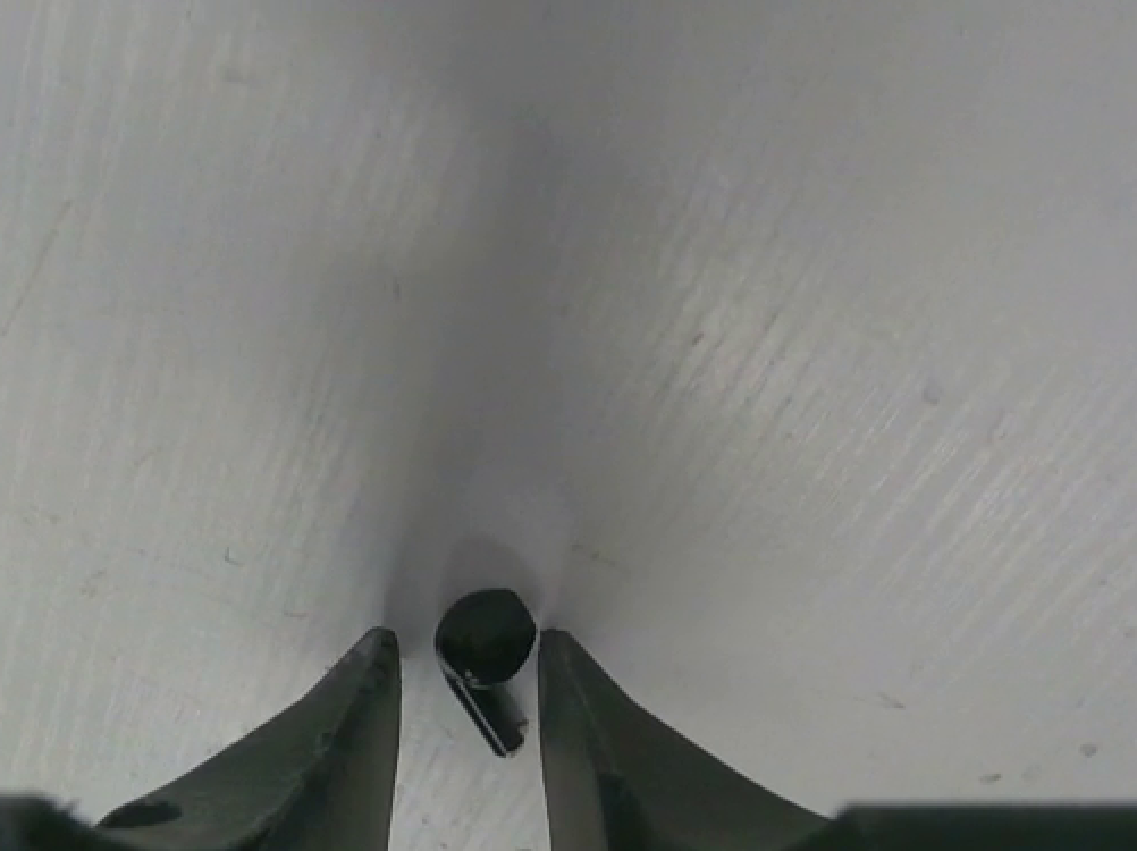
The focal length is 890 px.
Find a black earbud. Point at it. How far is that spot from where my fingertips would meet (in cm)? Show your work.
Where the fingertips would meet: pixel (469, 649), depth ≈ 14.9 cm
Black earbud: pixel (484, 645), depth ≈ 15.0 cm
Ahead = object depth - fingertip depth = 15.0 - 14.9 = 0.1 cm
Right of the fingertips ≈ 0.3 cm
Down from the fingertips ≈ -0.1 cm
Straight-line distance = sqrt(ahead^2 + right^2 + down^2) = sqrt(0.1^2 + 0.3^2 + (-0.1)^2) = 0.3 cm
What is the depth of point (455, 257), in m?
0.125
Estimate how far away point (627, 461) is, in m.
0.137
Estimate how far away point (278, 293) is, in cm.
12.9
